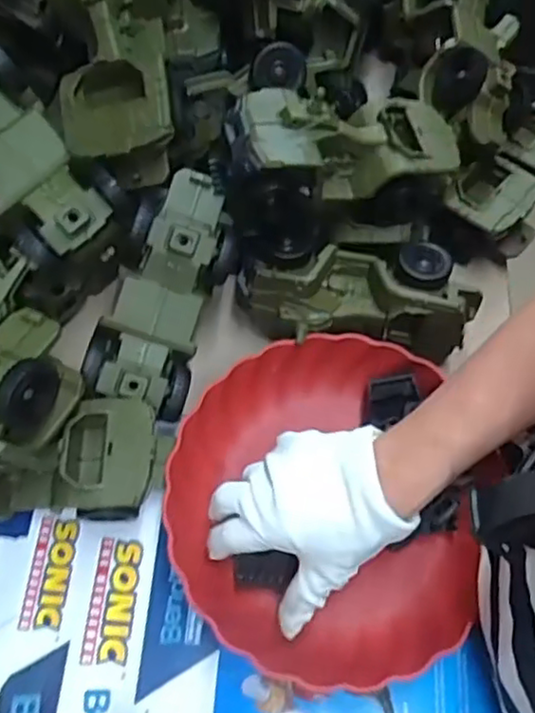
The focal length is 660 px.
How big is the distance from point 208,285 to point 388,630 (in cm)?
28.3

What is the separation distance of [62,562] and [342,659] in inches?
8.56

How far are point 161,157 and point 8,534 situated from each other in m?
0.304

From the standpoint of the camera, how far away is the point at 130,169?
18.84 inches

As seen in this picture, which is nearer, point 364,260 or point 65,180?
point 65,180

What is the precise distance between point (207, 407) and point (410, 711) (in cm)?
25.6

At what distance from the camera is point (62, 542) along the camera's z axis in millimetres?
510

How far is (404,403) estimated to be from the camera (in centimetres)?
51.5

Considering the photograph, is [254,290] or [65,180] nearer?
[65,180]

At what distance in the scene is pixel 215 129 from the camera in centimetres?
56.0

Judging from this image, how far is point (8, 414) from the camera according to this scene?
0.413 m

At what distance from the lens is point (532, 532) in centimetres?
33.2

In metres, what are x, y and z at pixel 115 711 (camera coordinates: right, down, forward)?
(-0.104, 0.242, 0.463)

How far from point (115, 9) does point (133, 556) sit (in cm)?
39.7

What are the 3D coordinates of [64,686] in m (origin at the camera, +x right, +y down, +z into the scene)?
(-0.141, 0.229, 0.470)

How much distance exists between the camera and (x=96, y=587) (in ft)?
1.632

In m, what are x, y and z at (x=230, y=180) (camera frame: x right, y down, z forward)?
(-0.027, -0.130, 0.486)

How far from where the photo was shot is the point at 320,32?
1.885 ft

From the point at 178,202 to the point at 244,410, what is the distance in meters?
0.167

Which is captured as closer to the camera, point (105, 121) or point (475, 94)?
point (105, 121)

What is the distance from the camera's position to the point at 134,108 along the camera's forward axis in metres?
0.447
